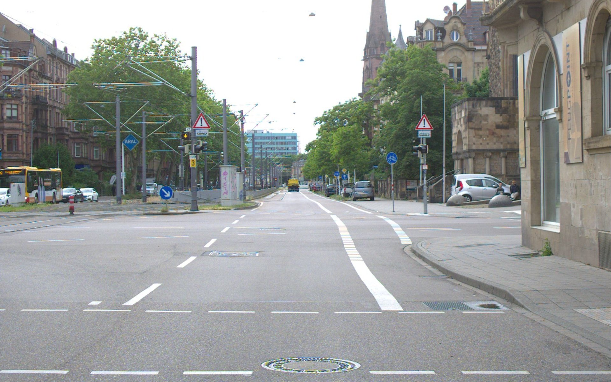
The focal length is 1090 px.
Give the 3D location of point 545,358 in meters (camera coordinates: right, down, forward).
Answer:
(2.03, 1.42, 9.10)

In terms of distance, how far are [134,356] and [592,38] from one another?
10621 millimetres

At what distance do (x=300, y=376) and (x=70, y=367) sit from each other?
5.97 ft

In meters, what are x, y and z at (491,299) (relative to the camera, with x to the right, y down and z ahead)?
(2.42, 1.43, 14.00)

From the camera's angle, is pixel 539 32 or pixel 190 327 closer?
pixel 190 327

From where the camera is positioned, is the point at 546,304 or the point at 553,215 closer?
the point at 546,304

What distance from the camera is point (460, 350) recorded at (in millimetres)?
9532

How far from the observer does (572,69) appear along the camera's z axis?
18234 millimetres

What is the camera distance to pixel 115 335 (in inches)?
405

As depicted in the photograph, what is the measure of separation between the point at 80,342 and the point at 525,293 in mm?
6040

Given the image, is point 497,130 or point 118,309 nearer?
point 118,309

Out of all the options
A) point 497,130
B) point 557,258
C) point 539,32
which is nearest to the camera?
point 557,258

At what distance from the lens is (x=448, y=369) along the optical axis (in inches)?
335

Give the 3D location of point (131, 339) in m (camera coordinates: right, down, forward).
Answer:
(-1.59, 1.40, 10.12)

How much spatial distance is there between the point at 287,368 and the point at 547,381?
2010mm

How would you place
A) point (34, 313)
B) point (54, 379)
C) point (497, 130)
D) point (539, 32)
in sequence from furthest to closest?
1. point (497, 130)
2. point (539, 32)
3. point (34, 313)
4. point (54, 379)

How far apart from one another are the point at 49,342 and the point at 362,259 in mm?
12346

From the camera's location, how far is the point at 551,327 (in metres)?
11.2

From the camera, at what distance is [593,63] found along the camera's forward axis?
1682cm

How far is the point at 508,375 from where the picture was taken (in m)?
8.35

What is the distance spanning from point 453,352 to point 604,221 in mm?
7919

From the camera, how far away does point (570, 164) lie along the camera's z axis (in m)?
18.5

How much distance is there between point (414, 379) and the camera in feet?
26.8
